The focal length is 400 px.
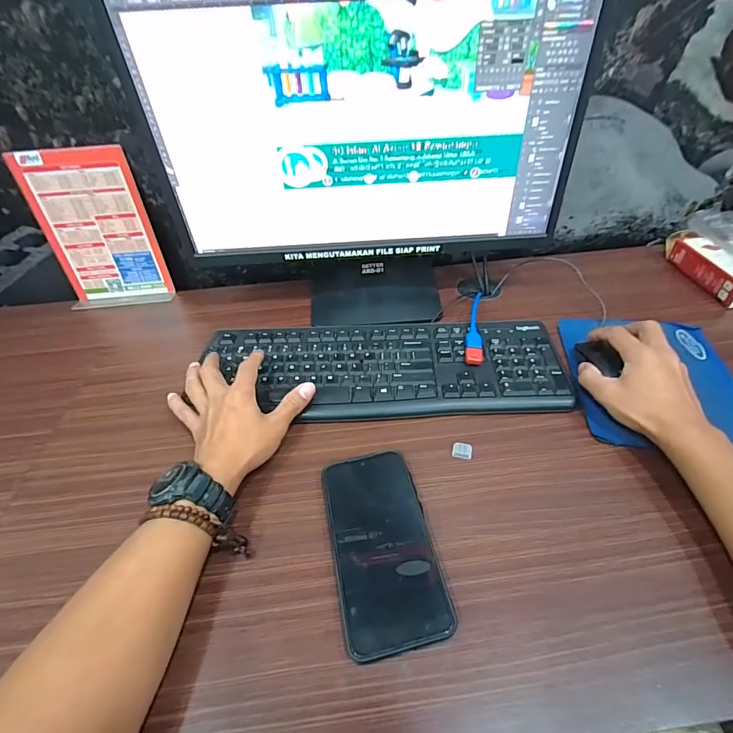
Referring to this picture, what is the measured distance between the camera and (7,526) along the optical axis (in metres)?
0.366

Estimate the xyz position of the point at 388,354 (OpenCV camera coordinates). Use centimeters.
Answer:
(2.8, -1.4, 48.8)

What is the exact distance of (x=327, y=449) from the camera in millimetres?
410

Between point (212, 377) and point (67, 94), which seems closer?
point (212, 377)

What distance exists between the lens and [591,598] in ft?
0.971

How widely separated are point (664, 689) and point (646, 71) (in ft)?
2.329

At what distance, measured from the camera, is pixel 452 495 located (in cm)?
36.4

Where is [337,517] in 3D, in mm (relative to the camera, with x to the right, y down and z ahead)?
(-24, 129, 336)

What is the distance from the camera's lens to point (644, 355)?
0.381m

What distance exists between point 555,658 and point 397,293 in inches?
18.43

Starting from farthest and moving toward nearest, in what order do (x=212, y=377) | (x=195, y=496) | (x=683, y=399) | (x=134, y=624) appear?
(x=212, y=377)
(x=683, y=399)
(x=195, y=496)
(x=134, y=624)

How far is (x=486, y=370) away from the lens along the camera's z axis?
0.456m

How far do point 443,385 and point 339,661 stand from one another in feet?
0.890

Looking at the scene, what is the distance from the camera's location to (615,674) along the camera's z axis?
25.9 cm

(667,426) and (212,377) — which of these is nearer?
(667,426)

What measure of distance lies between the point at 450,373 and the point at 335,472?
0.178 metres

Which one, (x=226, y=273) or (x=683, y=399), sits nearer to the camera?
(x=683, y=399)

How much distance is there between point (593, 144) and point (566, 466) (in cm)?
52.0

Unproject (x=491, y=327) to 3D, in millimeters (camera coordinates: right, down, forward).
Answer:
(164, -50, 520)

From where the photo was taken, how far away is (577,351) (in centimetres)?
47.0

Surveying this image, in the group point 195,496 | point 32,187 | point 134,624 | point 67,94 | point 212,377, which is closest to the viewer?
point 134,624

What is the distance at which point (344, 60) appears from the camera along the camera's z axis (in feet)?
1.392

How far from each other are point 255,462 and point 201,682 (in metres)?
0.162
